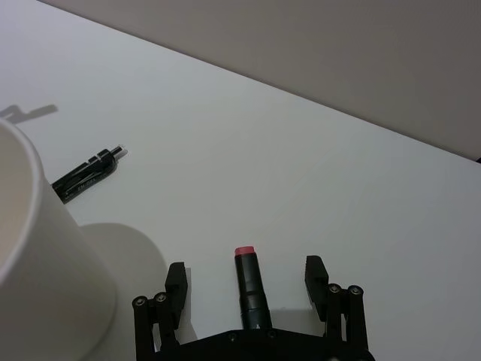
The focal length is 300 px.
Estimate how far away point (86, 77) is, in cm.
28.4
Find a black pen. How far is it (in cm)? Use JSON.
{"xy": [85, 175], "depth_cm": 21.5}
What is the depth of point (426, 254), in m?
0.202
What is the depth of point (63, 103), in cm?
26.7
